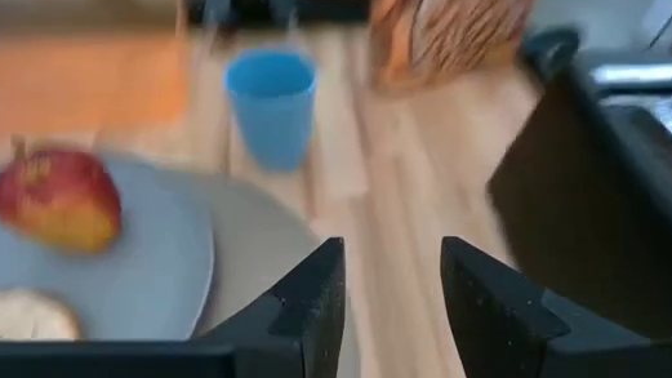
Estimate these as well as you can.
In gripper-forward terms, how far away is the small blue cup @ (x=271, y=74) from the tips?
approx. 299 mm

In gripper-forward terms, how far away is the red apple @ (x=56, y=201) from the tips?
approx. 169 mm

Is the small blue cup @ (x=271, y=74) on the gripper's right or left side?
left

How far does the red apple @ (x=56, y=201) sit to either side of the jaws?
221 mm to the left

In the wrist camera, up or down from the end effector centerline, how far is the small blue cup @ (x=271, y=74)?
12 mm up

